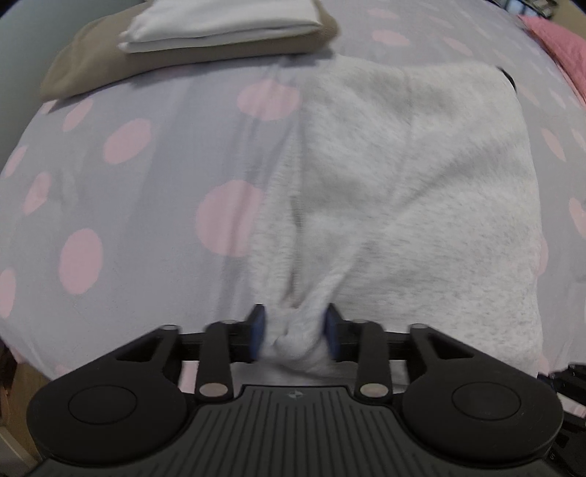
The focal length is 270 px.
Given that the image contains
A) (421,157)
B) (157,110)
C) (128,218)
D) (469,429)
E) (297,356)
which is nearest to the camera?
(469,429)

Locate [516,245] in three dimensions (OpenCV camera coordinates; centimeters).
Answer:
(16.4, 0.1, 15.3)

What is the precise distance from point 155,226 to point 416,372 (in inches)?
9.01

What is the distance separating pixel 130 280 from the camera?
0.203m

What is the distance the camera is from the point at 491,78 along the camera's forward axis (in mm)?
175

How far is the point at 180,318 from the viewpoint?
194 millimetres

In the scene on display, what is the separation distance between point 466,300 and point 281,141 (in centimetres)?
21.0

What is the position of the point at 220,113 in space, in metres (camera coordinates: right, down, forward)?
(-0.085, -0.143, 0.264)

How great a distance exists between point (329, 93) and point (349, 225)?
112 mm

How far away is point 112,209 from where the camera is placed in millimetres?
225

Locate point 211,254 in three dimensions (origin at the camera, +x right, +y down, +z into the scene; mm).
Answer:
(-70, 9, 212)

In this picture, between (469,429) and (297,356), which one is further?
(297,356)

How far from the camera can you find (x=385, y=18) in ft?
1.244

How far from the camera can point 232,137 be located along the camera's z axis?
25.2cm

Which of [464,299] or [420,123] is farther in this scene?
[420,123]

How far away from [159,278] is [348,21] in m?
0.505

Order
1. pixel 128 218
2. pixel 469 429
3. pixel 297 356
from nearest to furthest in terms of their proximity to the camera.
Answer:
pixel 469 429
pixel 297 356
pixel 128 218

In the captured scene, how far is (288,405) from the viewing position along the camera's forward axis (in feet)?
0.187

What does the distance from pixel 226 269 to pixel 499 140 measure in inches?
9.93

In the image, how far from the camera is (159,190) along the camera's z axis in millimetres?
231

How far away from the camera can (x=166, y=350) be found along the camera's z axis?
75mm

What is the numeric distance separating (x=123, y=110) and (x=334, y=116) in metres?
0.290

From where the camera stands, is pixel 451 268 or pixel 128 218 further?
pixel 128 218
